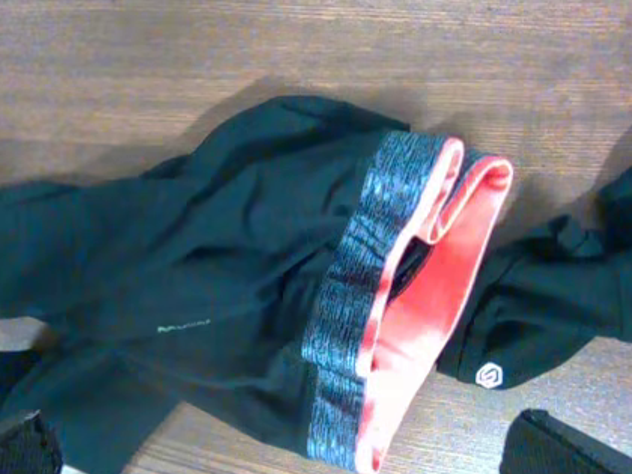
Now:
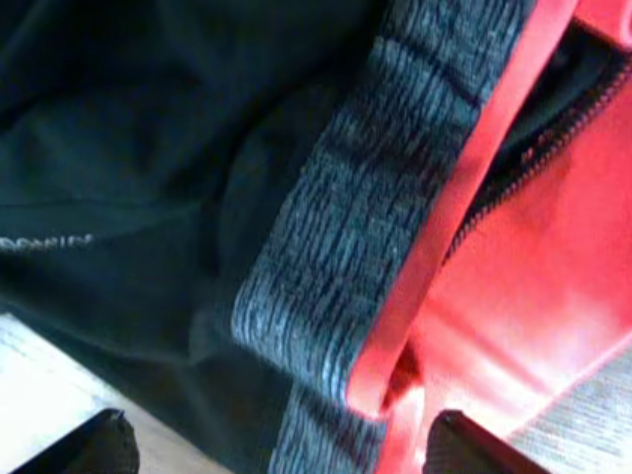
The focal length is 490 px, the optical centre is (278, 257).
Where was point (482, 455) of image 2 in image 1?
on the gripper
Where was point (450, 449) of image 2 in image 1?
on the gripper
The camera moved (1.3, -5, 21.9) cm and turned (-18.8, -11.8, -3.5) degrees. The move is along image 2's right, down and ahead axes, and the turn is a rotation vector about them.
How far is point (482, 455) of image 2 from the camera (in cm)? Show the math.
Match in image 1: it moves with the camera, so can't triangulate
Depth ~ 7.3 cm
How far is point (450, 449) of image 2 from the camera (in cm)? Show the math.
Match in image 1: it moves with the camera, so can't triangulate
Depth ~ 8.6 cm
